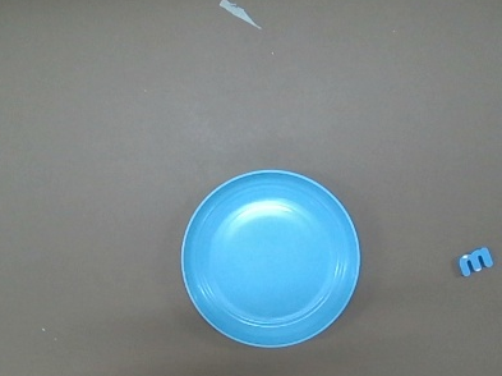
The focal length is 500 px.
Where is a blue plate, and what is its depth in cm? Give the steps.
Pixel: (272, 257)
Edges: (207, 195), (333, 321)
Apparent size = √((333 − 207)² + (321 − 195)²) = 178 px
Physical size ≈ 19.7 cm
Distance = focal length × physical size ÷ apparent size = 500 × 19.7 ÷ 178 = 55.3 cm
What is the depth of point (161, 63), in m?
0.559
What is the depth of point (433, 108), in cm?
55.9
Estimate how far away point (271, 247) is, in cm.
56.5
